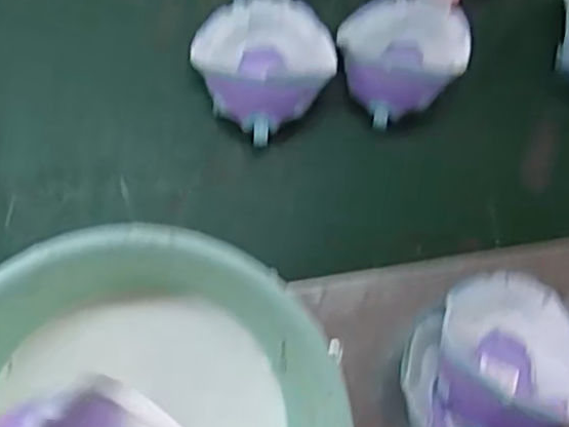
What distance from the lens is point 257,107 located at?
631mm

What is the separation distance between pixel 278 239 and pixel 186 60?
19.5 cm

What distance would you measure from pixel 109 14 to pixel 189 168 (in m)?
0.17

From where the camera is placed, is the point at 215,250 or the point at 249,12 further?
the point at 249,12

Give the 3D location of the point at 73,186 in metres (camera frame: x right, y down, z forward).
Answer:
(-0.196, -0.025, 0.640)

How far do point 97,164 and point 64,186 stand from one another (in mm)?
37

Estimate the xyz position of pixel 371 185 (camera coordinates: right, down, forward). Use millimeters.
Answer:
(86, -28, 681)

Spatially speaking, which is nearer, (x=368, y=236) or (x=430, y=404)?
(x=430, y=404)

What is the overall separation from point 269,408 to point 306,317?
11.1 cm

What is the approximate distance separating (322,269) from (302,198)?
0.07 metres

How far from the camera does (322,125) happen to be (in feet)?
2.22

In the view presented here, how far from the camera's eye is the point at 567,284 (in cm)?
65.4

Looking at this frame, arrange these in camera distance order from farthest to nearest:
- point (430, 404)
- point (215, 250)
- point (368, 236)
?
point (368, 236) > point (430, 404) > point (215, 250)

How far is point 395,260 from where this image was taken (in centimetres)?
67.6

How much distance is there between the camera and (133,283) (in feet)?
1.87

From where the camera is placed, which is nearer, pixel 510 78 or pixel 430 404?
pixel 430 404

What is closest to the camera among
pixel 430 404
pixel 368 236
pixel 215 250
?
pixel 215 250

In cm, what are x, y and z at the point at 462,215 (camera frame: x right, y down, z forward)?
(17.7, 0.1, 68.5)

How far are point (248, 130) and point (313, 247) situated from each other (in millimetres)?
128

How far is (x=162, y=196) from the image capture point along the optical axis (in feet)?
2.12

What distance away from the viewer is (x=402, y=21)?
704 millimetres

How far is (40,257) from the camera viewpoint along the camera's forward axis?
0.49m

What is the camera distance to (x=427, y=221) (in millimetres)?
682
